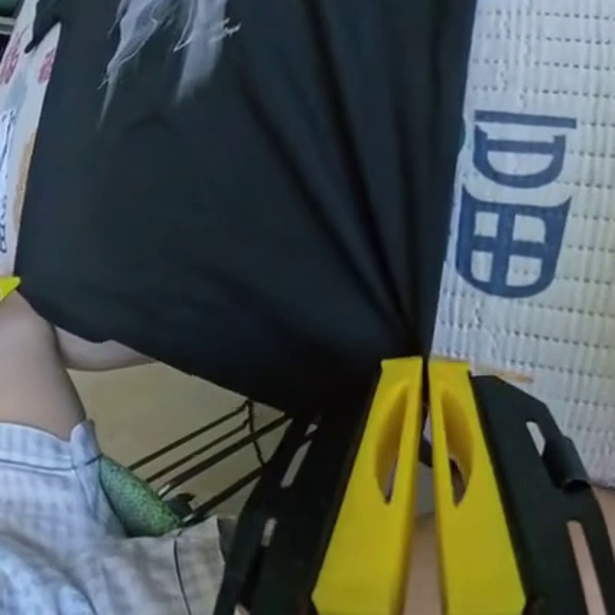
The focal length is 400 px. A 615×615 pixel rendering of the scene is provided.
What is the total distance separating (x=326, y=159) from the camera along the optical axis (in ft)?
0.759

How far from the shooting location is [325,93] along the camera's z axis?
228 millimetres

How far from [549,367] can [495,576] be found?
0.152 m

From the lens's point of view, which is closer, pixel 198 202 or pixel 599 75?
pixel 599 75

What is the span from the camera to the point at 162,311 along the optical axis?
348 millimetres

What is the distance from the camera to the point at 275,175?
0.844 feet

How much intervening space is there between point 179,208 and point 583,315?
28.5 cm

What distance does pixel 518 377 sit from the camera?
0.182 m

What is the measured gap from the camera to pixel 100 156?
15.04 inches

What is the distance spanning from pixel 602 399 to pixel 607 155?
12.0 centimetres

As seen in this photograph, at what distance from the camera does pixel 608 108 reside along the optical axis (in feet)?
0.469

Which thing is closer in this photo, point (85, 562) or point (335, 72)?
point (335, 72)

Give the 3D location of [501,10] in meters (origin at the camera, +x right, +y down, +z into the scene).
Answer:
(0.086, -0.160, 0.167)

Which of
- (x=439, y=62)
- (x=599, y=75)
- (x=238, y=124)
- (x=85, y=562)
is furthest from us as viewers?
(x=85, y=562)

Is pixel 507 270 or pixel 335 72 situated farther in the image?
pixel 335 72

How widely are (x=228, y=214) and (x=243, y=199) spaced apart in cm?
1.6

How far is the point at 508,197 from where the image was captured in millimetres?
176

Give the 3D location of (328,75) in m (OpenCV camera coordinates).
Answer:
(0.005, -0.136, 0.225)

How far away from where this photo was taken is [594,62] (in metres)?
0.144

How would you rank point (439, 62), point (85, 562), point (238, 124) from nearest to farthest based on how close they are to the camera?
point (439, 62), point (238, 124), point (85, 562)

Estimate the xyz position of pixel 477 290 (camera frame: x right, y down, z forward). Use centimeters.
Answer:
(8.4, -1.0, 19.1)

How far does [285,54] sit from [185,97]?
3.99 inches

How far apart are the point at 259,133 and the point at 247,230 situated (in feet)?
0.207
